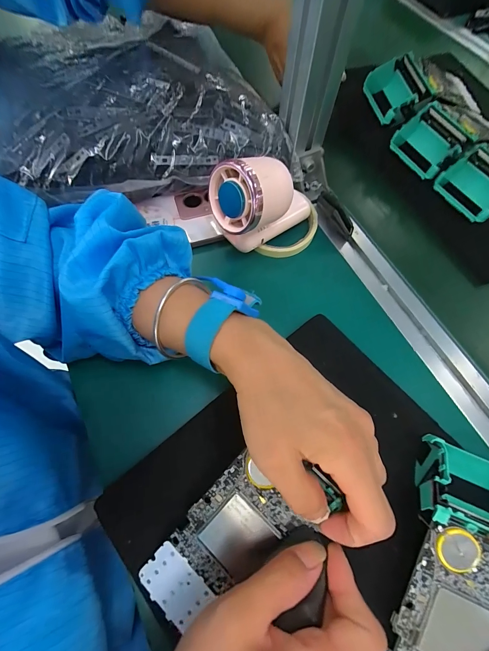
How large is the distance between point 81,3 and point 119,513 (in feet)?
1.517

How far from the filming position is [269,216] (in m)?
0.272

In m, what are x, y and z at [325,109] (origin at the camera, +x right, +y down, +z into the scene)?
(0.084, -0.223, 0.302)

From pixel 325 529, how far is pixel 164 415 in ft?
0.506

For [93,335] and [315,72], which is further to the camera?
[315,72]

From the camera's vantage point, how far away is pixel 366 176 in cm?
38.9

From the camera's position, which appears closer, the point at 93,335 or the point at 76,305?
the point at 76,305

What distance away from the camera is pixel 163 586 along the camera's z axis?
0.196 meters

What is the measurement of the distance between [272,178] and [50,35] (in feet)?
1.283

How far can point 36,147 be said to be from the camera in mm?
275

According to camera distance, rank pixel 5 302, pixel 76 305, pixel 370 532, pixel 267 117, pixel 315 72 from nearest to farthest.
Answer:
1. pixel 370 532
2. pixel 76 305
3. pixel 5 302
4. pixel 315 72
5. pixel 267 117

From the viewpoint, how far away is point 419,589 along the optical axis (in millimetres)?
180

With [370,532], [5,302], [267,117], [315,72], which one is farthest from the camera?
[267,117]

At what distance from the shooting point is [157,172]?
301 mm

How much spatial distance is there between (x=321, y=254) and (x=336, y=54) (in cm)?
17.2

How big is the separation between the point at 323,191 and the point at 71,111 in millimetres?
271

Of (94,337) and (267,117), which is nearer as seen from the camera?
(94,337)

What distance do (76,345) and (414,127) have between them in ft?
1.488

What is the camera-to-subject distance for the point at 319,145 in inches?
13.20

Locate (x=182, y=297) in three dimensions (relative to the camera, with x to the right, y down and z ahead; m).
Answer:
(-0.044, -0.020, 0.208)

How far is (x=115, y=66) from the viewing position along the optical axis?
0.971 feet

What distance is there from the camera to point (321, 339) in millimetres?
268

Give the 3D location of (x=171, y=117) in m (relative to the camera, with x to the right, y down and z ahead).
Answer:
(-0.072, -0.207, 0.291)
